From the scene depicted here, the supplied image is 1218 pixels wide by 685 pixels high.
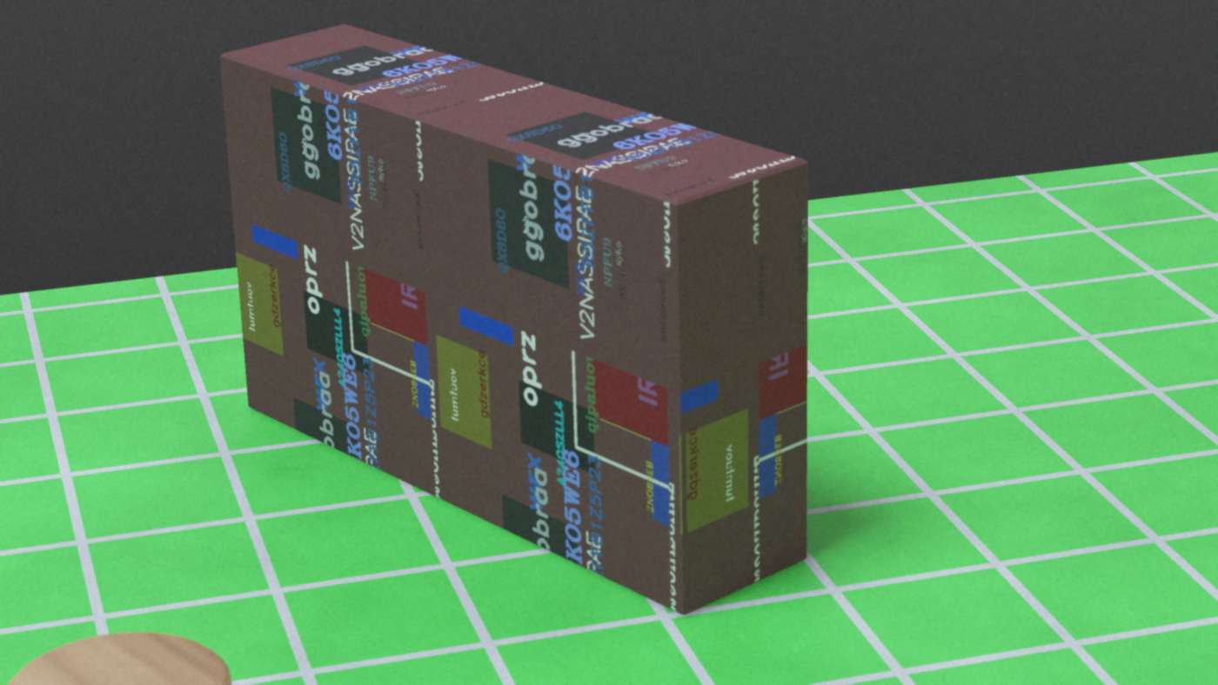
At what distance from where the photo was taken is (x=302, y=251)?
66.0 centimetres

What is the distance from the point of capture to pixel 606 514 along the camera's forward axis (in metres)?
0.597

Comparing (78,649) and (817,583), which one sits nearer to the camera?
(78,649)

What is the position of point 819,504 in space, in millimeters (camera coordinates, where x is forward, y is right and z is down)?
(638, 51, 39)

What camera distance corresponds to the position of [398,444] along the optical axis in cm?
65.2

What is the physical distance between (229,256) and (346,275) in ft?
8.494

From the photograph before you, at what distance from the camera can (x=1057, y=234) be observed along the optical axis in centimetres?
81.1

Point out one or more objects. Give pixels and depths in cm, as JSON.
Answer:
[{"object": "box", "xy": [528, 304], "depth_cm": 59.7}]

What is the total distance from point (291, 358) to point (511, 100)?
0.102 m

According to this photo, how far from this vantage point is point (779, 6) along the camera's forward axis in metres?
4.232

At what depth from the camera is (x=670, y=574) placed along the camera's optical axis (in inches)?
23.04

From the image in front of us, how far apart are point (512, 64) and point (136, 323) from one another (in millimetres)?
3223

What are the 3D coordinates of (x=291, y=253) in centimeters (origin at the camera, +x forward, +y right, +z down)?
(66.4, -8.0, -2.2)

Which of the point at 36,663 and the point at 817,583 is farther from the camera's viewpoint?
the point at 817,583

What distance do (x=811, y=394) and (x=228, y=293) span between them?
18.6 centimetres

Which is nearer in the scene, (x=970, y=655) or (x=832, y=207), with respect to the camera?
(x=970, y=655)

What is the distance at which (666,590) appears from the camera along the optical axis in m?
0.588

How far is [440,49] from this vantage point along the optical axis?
4046mm
